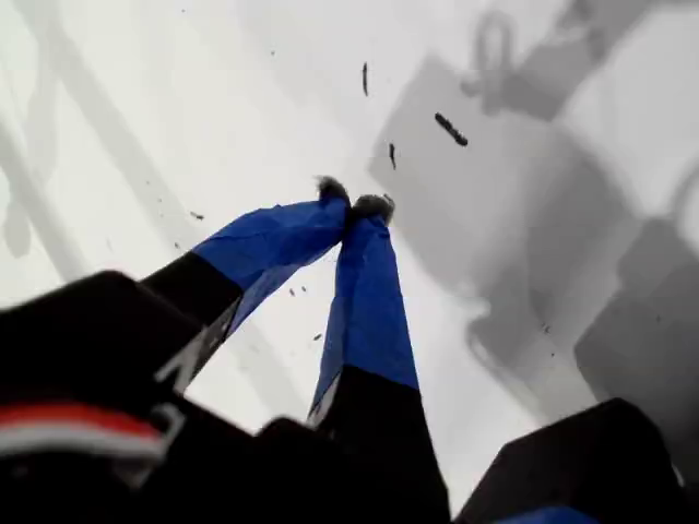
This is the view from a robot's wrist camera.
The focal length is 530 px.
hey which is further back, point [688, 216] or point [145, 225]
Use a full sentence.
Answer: Of point [688, 216] and point [145, 225], the one with the larger depth is point [145, 225].
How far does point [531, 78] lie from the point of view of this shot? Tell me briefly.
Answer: The camera depth at point [531, 78] is 15.2 cm.
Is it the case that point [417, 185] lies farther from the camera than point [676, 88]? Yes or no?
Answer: Yes
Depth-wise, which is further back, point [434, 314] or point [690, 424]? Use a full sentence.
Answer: Of point [434, 314] and point [690, 424], the more remote from the camera is point [434, 314].
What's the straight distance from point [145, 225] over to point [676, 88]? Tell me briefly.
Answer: Point [145, 225] and point [676, 88] are 27.0 cm apart.
